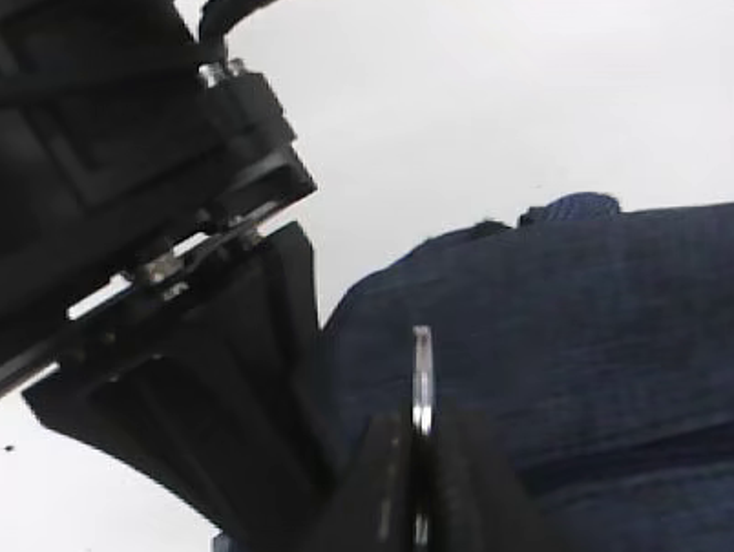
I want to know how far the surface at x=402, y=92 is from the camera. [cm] 53.4cm or so.
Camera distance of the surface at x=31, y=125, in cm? 16.3cm.
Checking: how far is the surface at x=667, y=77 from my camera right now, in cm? It's about 54.4cm away.
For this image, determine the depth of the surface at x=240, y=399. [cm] 18.1cm, roughly.
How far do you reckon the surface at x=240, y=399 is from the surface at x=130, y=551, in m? ~0.191m
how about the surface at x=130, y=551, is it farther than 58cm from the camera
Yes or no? No.
